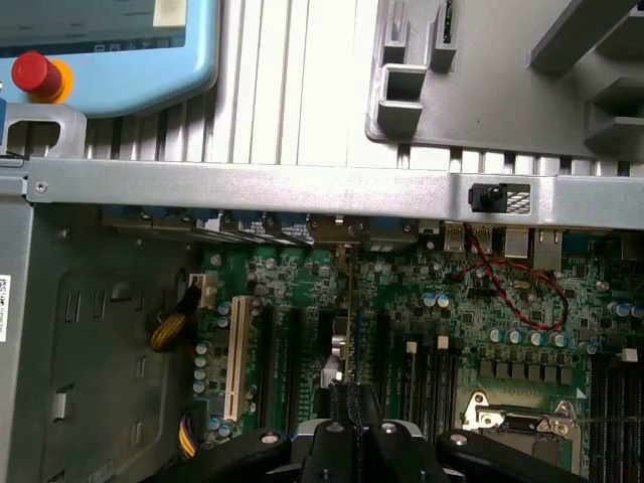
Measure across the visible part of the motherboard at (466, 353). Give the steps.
True size ≈ 28.9 cm
Edge pixels: (196, 346), (637, 358)
Apparent size = √((637 − 196)² + (358 − 346)²) = 441 px
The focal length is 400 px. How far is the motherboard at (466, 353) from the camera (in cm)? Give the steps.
Distance from the camera = focal length × true size ÷ apparent size = 400 × 28.9 ÷ 441 = 26.2 cm
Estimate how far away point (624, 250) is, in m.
0.244
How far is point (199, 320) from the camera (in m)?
0.295
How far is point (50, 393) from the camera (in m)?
0.169
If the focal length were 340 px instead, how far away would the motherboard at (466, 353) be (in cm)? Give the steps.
Distance from the camera = focal length × true size ÷ apparent size = 340 × 28.9 ÷ 441 = 22.3 cm
